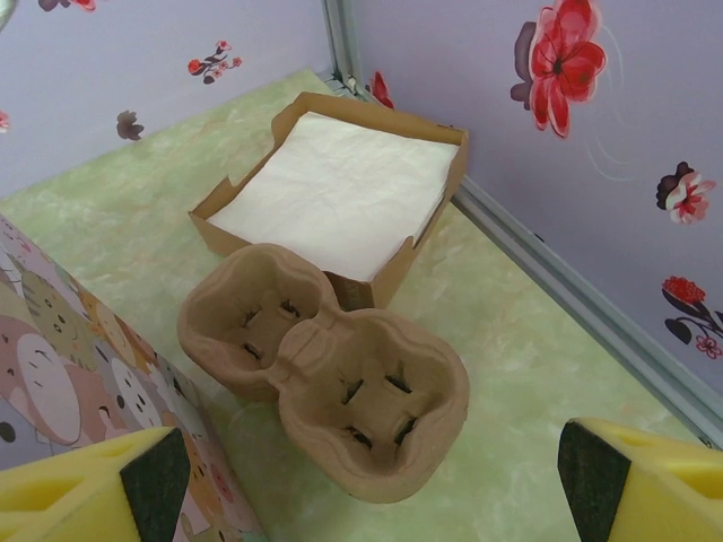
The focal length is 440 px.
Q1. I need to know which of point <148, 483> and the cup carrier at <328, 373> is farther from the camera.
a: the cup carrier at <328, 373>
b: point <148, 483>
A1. a

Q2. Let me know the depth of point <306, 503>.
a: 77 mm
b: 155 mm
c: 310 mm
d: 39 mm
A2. c

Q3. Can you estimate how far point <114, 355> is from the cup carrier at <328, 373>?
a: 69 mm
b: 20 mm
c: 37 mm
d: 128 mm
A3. d

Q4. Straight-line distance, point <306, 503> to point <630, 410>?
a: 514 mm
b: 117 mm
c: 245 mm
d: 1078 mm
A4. c

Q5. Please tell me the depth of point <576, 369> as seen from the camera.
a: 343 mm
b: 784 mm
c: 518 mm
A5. a

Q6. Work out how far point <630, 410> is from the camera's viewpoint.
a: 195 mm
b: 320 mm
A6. b

